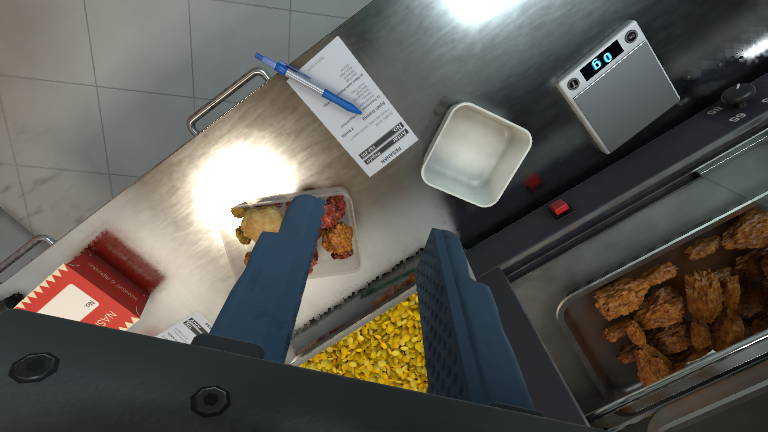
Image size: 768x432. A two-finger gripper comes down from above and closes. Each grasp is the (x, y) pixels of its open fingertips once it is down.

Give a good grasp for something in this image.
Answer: [[306, 96], [319, 70]]

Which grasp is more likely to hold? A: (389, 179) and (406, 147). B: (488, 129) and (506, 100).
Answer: B

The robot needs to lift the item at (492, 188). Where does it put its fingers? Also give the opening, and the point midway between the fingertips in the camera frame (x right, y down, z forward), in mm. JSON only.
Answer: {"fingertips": [[442, 199], [458, 168]], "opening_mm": 47, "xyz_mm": [87, -42, 580]}

